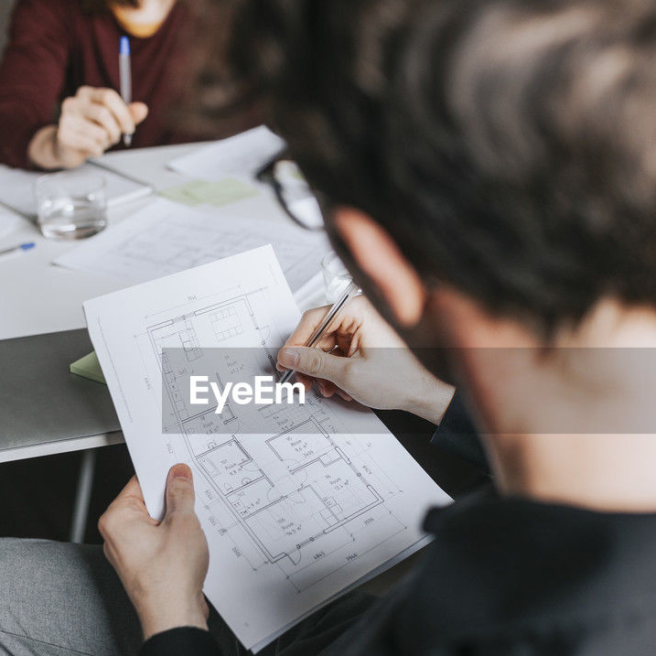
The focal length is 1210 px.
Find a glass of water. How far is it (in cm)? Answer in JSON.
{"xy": [70, 204], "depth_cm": 134.0}
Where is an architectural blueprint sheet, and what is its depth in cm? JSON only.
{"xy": [267, 468], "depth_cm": 97.3}
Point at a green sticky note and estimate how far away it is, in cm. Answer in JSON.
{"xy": [210, 192], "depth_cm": 141.7}
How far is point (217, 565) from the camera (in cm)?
90.7
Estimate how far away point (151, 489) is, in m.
0.94
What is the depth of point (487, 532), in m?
0.67
